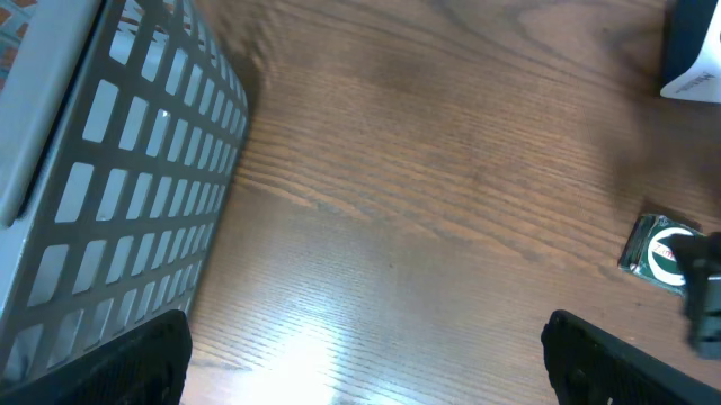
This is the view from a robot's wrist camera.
Need depth of the green-and-white round label from the camera. Answer in a sentence.
Answer: The depth of the green-and-white round label is 351 mm.
from the fingertips, is the grey slatted basket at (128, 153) under 80 mm away
(yes/no)
Answer: no
what's the side-to-side gap from the fingers to the green-and-white round label
Answer in a sentence.
Answer: The side-to-side move that centers the gripper on the green-and-white round label is 290 mm to the right.
